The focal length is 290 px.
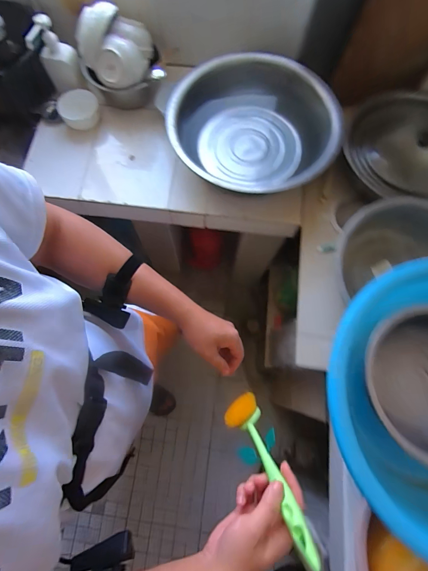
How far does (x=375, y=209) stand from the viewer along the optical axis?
2.132ft

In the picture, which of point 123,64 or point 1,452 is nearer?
point 1,452

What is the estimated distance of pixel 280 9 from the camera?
718 mm

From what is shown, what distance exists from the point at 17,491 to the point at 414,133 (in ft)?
3.173

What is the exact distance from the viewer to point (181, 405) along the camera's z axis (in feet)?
4.250

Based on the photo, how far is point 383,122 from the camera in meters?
0.760

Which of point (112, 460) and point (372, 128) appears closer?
point (112, 460)

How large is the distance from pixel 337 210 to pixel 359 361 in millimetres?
447

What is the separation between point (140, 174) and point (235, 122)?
0.299 meters

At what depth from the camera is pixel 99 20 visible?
0.694 m

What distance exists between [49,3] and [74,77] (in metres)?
0.144

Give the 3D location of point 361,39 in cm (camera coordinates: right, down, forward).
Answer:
(36.1, -60.4, 73.7)

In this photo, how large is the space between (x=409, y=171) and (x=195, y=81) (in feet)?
1.974

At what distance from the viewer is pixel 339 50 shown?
78.8 cm

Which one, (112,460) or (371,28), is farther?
(371,28)

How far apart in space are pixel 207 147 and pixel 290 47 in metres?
0.356

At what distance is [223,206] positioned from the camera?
78.4cm

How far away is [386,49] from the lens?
746mm

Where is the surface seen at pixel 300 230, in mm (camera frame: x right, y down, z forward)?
(228, -146, 789)

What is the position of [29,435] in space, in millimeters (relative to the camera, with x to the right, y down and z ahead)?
(-155, 125, 237)

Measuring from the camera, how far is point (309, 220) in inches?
31.61

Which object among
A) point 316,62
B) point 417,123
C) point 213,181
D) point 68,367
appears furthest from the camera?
point 316,62

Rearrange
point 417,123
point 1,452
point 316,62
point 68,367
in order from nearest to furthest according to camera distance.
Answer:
point 1,452
point 68,367
point 417,123
point 316,62
